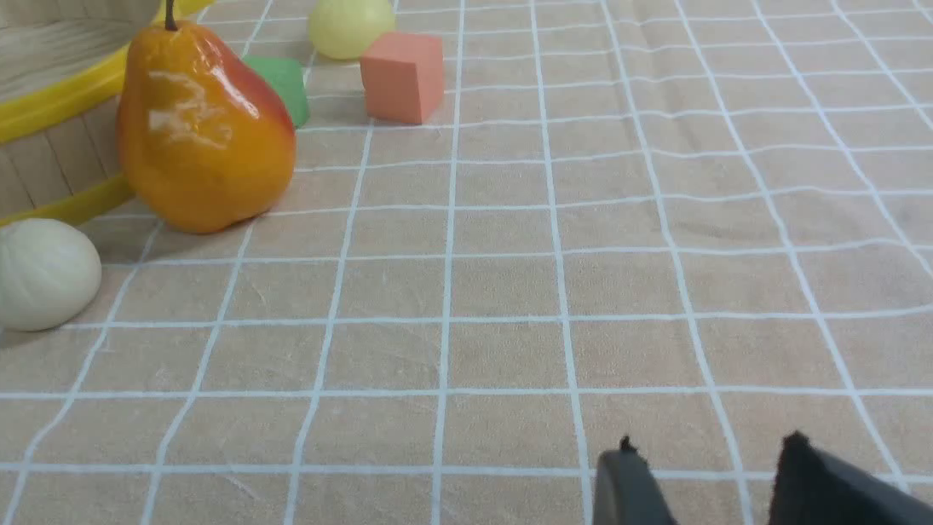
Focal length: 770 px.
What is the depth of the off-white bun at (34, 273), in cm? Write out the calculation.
Physical span ~ 4.9 cm
Edge pixels: (34, 218), (34, 331)
Apparent span = 331 - 218 = 113 px
Distance = focal length * physical span / apparent span = 770 * 4.9 / 113 = 33.4 cm
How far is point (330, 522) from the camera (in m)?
0.26
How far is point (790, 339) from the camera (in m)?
0.30
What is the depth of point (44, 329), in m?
0.34
